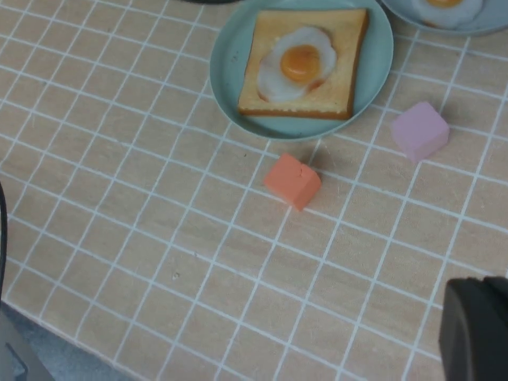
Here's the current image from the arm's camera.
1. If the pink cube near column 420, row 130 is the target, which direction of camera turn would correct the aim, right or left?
right
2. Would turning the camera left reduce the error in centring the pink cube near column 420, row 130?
no
